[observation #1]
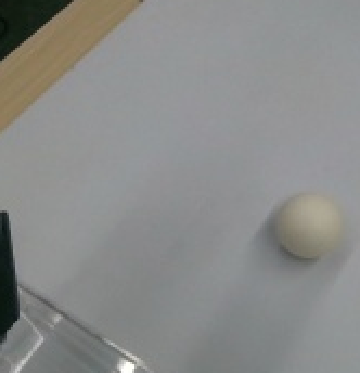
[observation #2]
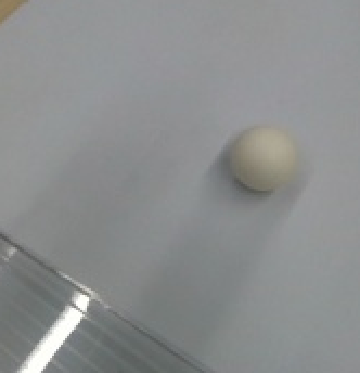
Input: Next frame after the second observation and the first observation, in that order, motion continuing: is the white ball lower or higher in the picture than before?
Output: lower
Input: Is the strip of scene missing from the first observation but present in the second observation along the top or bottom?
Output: bottom
